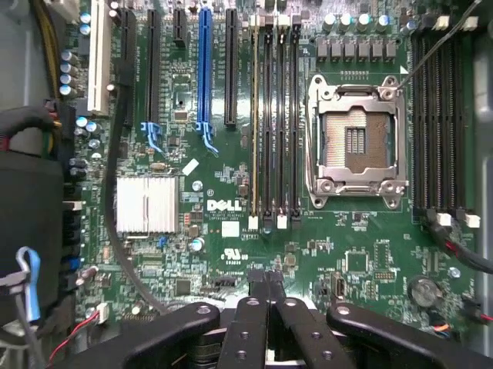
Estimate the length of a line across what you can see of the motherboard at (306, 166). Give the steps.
Actual size ~ 31.0 cm
Endpoints: (71, 166), (473, 166)
Size in pixels = 473 - 71 = 402 px
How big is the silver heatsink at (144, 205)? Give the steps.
Actual size ~ 4.7 cm
Endpoints: (116, 205), (178, 205)
Size in pixels = 178 - 116 = 62 px
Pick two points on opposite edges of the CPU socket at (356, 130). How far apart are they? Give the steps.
Actual size ~ 8.5 cm
Endpoints: (356, 84), (356, 195)
Size in pixels = 195 - 84 = 111 px
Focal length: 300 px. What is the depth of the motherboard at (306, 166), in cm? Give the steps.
Depth = focal length * actual size / size in pixels = 300 * 31.0 / 402 = 23.1 cm
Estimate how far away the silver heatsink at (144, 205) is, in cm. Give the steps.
Depth = focal length * actual size / size in pixels = 300 * 4.7 / 62 = 22.7 cm
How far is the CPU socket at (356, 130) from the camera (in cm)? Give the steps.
Depth = focal length * actual size / size in pixels = 300 * 8.5 / 111 = 23.0 cm
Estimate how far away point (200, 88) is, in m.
0.233
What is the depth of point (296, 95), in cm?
23.4
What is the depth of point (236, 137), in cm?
23.8
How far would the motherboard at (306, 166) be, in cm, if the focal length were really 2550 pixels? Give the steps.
Depth = focal length * actual size / size in pixels = 2550 * 31.0 / 402 = 196.6 cm
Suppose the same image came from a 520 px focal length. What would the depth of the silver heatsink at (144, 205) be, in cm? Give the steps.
Depth = focal length * actual size / size in pixels = 520 * 4.7 / 62 = 39.4 cm
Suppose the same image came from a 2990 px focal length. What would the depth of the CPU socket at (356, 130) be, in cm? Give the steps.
Depth = focal length * actual size / size in pixels = 2990 * 8.5 / 111 = 229.0 cm
